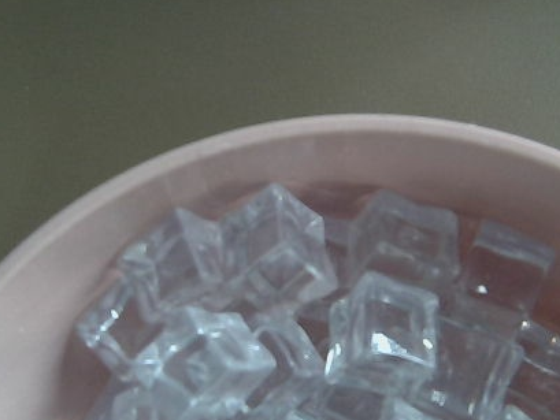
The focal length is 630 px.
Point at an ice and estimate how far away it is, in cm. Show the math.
Pixel: (384, 327)
Endpoints: (330, 325), (438, 341)
Span in pixels = √((438 − 330)² + (341 − 325)²) = 109 px
Actual span ≈ 2.8 cm
Depth = focal length × actual span / span in pixels = 630 × 2.8 / 109 = 16.2 cm
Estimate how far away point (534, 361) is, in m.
0.17
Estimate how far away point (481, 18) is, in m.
0.22
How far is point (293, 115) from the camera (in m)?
0.22
